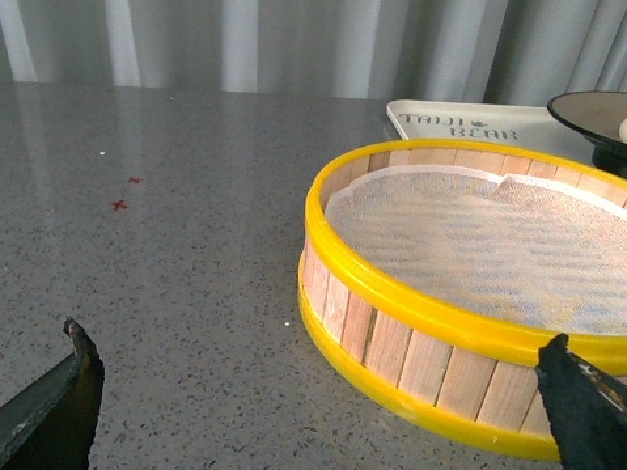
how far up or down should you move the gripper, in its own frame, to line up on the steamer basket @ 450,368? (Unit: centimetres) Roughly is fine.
The gripper should go 8 cm down.

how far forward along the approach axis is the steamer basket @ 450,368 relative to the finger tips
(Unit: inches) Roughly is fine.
About 3 in along the axis.

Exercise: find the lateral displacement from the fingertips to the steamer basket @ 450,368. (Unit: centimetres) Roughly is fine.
Estimate: 7 cm right.

